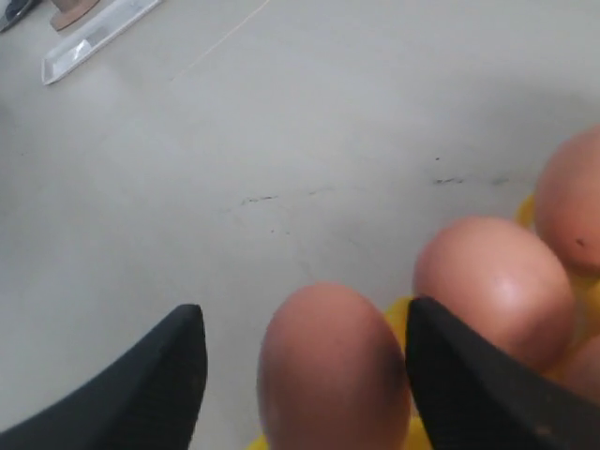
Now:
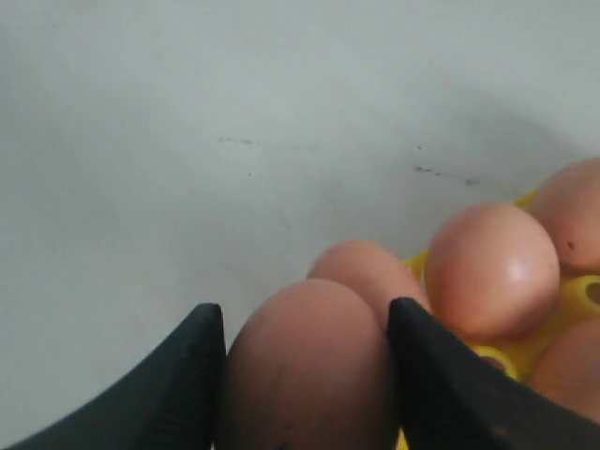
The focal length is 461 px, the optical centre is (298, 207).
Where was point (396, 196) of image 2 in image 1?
[417, 218]
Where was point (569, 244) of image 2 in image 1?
[578, 241]
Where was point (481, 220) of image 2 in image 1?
[452, 241]
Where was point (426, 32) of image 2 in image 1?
[430, 33]
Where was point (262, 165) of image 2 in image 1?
[282, 218]
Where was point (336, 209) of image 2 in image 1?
[357, 247]
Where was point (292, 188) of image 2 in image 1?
[312, 235]
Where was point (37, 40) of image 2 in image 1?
[92, 153]
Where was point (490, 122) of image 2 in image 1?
[512, 108]
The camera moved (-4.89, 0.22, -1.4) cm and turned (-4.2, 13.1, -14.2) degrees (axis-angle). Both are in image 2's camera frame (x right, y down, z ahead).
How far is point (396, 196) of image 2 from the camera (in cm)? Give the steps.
Match in image 1: (417, 218)
Lens distortion: small
With the camera's turn undone = (417, 218) rotated by (4.2, -13.1, 14.2) degrees = (308, 200)
Shift in x = 308 − 396 = -88 px
Pixels from centre = 308 − 298 = 10 px
Depth = (focal length × move right − pixels from centre × move ahead) ÷ shift = (461 × (-4.89) − 10 × (-1.4)) ÷ (-88) = (-2254.29 − (-14)) ÷ (-88) = -2240.29 ÷ (-88) = 25.5 cm
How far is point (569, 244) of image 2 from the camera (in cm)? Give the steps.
Match in image 1: (578, 241)
Lens distortion: small
With the camera's turn undone = (578, 241) rotated by (4.2, -13.1, 14.2) degrees = (438, 254)
Shift in x = 438 − 569 = -131 px
Pixels from centre = 438 − 298 = 140 px
Depth = (focal length × move right − pixels from centre × move ahead) ÷ shift = (461 × (-4.89) − 140 × (-1.4)) ÷ (-131) = (-2254.29 − (-196)) ÷ (-131) = -2058.29 ÷ (-131) = 15.7 cm
